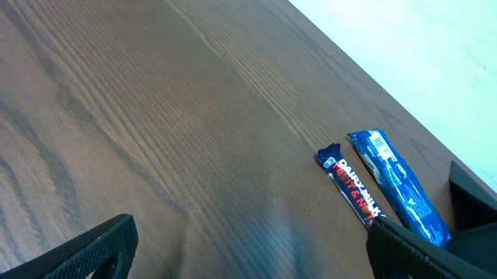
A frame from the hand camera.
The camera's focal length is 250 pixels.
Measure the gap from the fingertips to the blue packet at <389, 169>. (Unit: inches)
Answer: 11.8 in
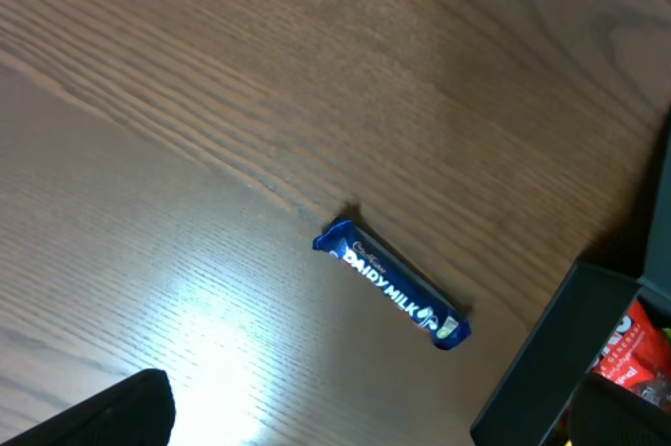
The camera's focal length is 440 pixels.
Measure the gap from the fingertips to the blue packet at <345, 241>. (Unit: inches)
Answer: 9.4 in
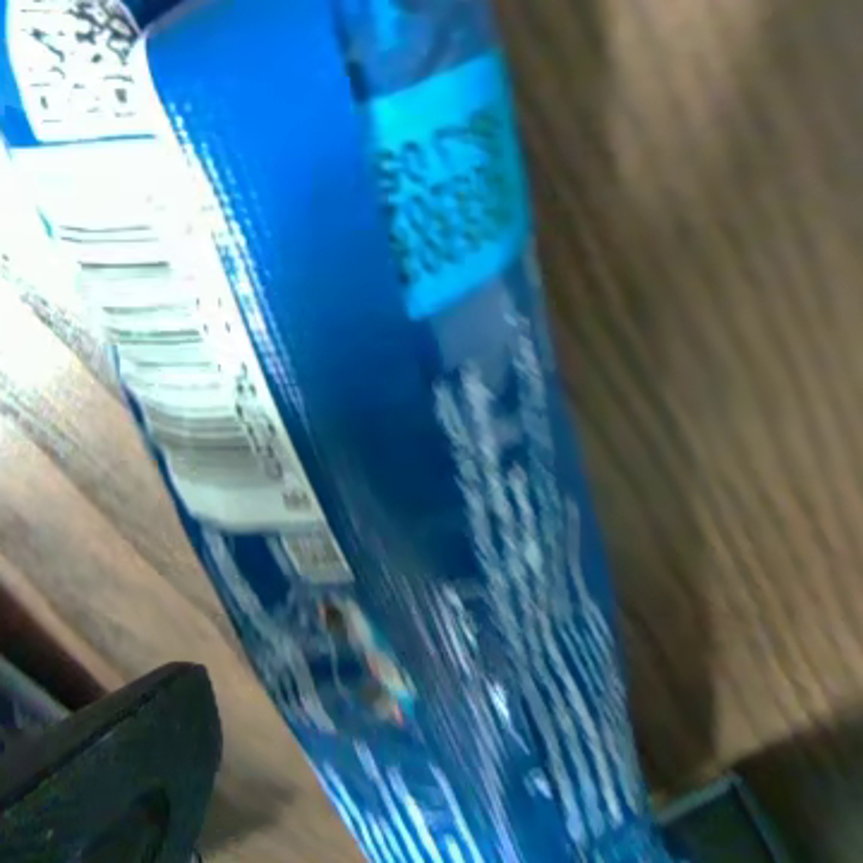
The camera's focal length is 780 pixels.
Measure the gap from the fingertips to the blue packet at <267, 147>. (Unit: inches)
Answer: 2.7 in
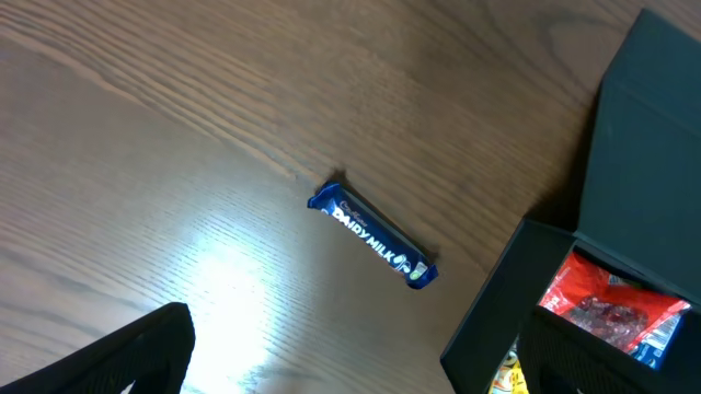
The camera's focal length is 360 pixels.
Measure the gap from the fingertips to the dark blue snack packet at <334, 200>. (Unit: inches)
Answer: 9.4 in
